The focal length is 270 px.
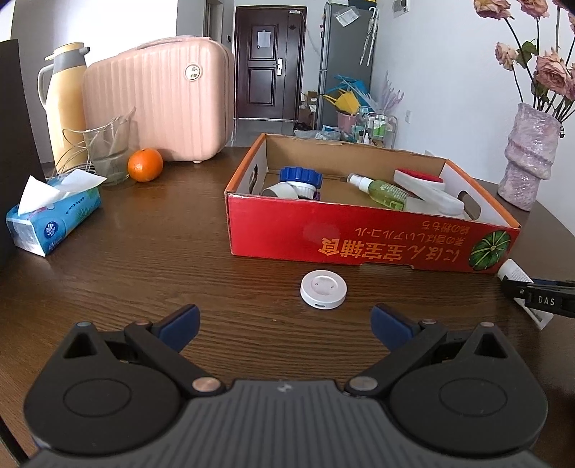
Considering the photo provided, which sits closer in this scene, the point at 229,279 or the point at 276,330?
the point at 276,330

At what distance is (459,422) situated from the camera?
3.9 cm

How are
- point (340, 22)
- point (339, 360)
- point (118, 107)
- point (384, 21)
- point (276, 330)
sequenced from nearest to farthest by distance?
point (339, 360) → point (276, 330) → point (118, 107) → point (384, 21) → point (340, 22)

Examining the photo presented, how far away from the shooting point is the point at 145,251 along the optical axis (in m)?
0.272

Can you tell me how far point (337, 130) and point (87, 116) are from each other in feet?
8.505

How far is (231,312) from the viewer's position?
0.216m

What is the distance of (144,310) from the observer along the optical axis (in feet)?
0.681

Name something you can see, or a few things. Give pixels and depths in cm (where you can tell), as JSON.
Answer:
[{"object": "glass jug", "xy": [107, 151]}, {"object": "box", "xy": [359, 245], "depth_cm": 25.1}, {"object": "pink case", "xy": [157, 97], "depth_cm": 38.9}, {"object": "tissue pack", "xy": [54, 219]}, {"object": "yellow thermos", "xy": [66, 97]}, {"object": "white round disc", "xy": [323, 289], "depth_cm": 22.9}]

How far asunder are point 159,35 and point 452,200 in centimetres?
291.8

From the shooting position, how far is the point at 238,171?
270 millimetres

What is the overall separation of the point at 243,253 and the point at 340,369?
0.147 m

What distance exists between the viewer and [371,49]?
2.275 metres

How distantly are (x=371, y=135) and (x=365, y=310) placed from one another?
188.9 centimetres

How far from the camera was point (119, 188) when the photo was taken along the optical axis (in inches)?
15.71

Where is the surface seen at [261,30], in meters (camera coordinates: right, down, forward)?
(-0.416, -3.518, 3.494)

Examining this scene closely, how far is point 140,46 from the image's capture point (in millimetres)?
391

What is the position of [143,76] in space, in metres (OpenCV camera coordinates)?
(-0.251, -0.289, 0.362)

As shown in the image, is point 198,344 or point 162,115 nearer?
point 198,344
